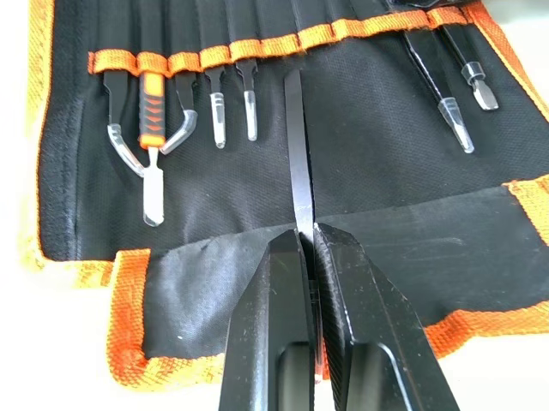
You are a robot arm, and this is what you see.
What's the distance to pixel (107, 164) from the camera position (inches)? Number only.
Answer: 5.0
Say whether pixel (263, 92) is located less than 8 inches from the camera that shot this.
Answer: Yes.
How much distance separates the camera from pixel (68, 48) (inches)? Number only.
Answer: 5.6
